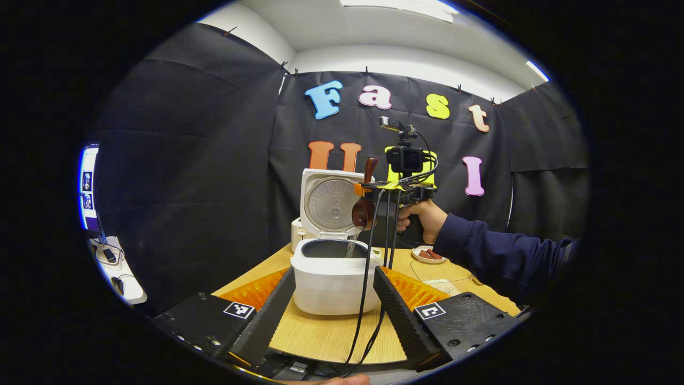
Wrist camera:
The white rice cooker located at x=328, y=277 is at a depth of 27 centimeters.
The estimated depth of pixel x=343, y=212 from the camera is 53 centimeters.
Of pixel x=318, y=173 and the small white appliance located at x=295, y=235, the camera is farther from the small white appliance located at x=295, y=235.
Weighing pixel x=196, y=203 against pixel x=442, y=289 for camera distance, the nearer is pixel x=442, y=289.
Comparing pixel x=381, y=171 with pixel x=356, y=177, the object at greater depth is pixel x=381, y=171.
